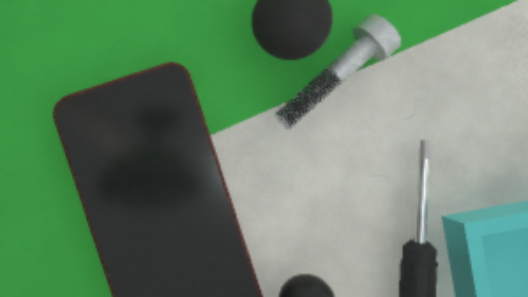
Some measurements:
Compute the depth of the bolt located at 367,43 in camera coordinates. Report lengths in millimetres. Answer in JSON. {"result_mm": 286}
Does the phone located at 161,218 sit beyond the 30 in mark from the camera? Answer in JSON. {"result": false}
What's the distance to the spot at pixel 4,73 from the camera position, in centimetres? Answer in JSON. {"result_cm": 26.8}
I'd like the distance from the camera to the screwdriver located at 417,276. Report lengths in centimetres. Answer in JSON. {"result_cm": 29.8}
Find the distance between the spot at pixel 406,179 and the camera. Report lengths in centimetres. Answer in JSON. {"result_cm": 31.2}
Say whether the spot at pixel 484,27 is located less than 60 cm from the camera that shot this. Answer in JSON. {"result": true}
